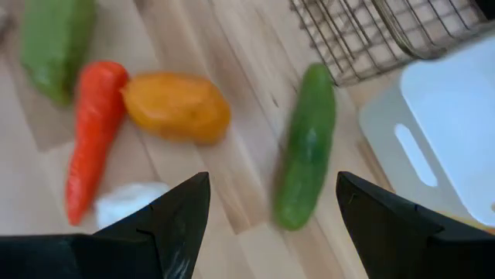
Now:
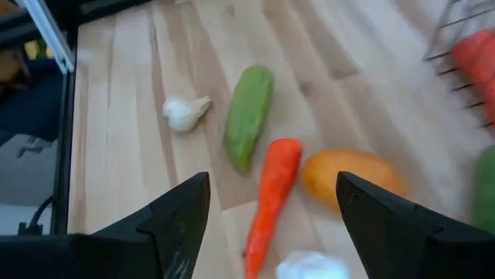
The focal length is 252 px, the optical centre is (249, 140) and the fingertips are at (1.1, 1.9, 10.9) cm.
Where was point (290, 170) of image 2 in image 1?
[110, 100]
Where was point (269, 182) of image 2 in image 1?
[86, 114]
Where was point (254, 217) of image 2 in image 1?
[72, 155]
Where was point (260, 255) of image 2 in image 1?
[82, 194]
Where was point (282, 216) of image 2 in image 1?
[113, 151]
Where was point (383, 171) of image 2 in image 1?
[204, 96]
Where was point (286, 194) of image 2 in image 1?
[115, 126]
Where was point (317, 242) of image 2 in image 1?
[153, 173]
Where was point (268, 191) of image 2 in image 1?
[86, 124]
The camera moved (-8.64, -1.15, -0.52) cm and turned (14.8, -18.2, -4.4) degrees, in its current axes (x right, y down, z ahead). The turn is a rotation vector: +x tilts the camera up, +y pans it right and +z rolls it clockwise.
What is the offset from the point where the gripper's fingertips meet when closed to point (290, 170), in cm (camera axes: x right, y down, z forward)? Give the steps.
In image 1: (110, 100)
Lens distortion: small
Without the rotation = (110, 100) rotated by (-14.8, 18.2, 4.4) degrees = (203, 160)
Parallax in x = 203 − 290 = -87 px
Pixels from centre = 203 − 249 = -46 px
Depth = (focal length × move right − pixels from centre × move ahead) / parallax = (252 × (-8.64) − (-46) × (-0.52)) / (-87) = (-2177.28 − 23.92) / (-87) = -2201.2 / (-87) = 25.3 cm
Right of the camera = (x − centre x) × depth / focal length = (290 − 249) × 25.3 / 252 = 4.1 cm
Down from the camera = (y − centre y) × depth / focal length = (170 − 140) × 25.3 / 252 = 3.0 cm
Offset = (right, down, depth) − fingertips = (4.1, 3.0, 25.3) − (1.1, 1.9, 10.9) = (3.0, 1.1, 14.4) cm
Between the fingers? no
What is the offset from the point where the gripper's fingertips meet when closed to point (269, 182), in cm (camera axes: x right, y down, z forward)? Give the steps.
In image 1: (86, 114)
Lens distortion: small
Without the rotation = (86, 114) rotated by (-14.8, 18.2, 4.4) degrees = (183, 171)
Parallax in x = 183 − 269 = -86 px
Pixels from centre = 183 − 249 = -66 px
Depth = (focal length × move right − pixels from centre × move ahead) / parallax = (252 × (-8.64) − (-66) × (-0.52)) / (-86) = (-2177.28 − 34.32) / (-86) = -2211.6 / (-86) = 25.7 cm
Right of the camera = (x − centre x) × depth / focal length = (269 − 249) × 25.7 / 252 = 2.0 cm
Down from the camera = (y − centre y) × depth / focal length = (182 − 140) × 25.7 / 252 = 4.3 cm
Offset = (right, down, depth) − fingertips = (2.0, 4.3, 25.7) − (1.1, 1.9, 10.9) = (0.9, 2.4, 14.8) cm
Between the fingers? no
